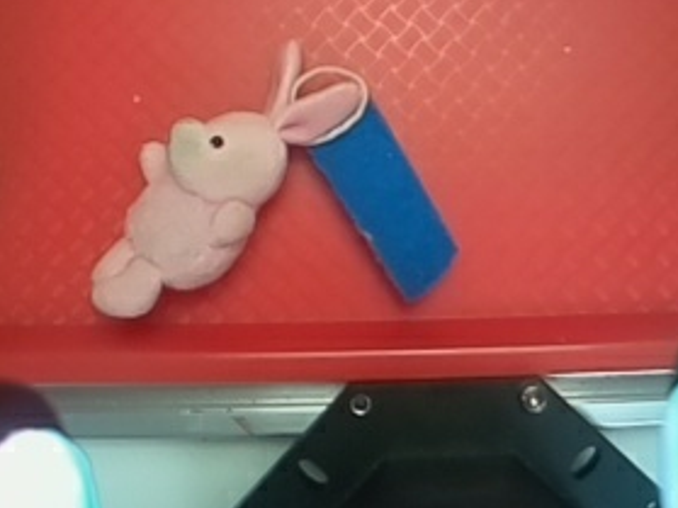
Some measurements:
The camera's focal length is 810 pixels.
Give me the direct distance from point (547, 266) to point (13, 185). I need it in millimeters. 194 mm
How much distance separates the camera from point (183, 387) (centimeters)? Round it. 29 cm
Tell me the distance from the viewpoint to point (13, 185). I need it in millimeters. 292 mm
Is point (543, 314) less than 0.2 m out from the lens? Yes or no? No
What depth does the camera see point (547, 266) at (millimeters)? 284 mm
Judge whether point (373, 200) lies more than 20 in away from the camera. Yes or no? No
